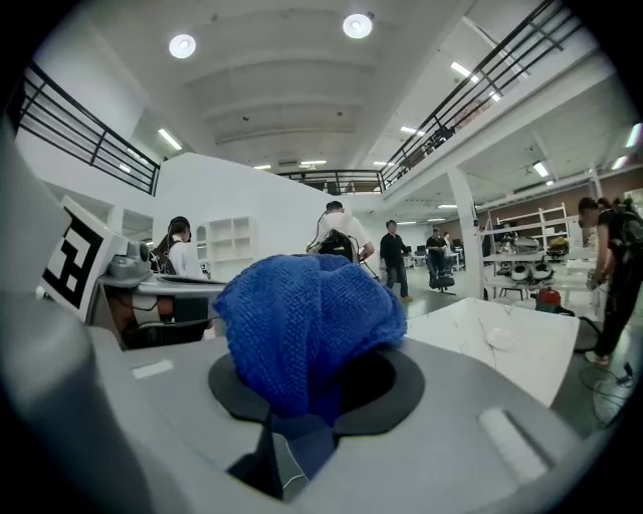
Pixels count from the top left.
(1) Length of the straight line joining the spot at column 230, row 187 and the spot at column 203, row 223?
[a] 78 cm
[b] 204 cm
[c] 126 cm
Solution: a
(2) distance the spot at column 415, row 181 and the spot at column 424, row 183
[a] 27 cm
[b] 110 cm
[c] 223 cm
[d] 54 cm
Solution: a
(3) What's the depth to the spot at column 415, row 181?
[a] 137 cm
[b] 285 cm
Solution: b
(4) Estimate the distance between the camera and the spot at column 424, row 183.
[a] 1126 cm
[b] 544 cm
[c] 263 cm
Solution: c
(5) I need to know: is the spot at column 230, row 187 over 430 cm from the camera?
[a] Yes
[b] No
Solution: b
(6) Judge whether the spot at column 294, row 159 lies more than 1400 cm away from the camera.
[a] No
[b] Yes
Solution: a
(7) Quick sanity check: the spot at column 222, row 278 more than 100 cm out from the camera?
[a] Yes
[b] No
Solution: a
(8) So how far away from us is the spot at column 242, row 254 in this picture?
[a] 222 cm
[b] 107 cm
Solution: a
